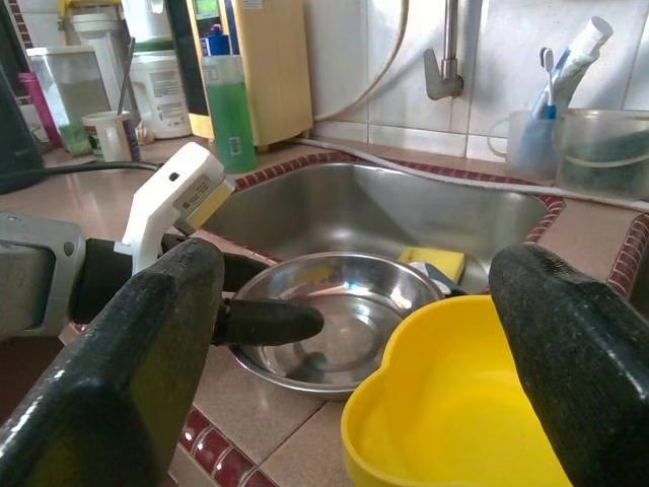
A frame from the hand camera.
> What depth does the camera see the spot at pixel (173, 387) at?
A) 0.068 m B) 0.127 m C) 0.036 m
A)
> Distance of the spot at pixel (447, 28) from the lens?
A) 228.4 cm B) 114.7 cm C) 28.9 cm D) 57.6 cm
D)
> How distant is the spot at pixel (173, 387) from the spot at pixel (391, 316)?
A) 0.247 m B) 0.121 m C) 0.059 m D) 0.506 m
A)
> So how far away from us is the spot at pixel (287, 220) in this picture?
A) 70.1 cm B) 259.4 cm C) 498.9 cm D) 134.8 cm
A)
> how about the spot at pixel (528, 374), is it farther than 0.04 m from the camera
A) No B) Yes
B)
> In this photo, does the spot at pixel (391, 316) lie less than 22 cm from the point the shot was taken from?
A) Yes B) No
B)
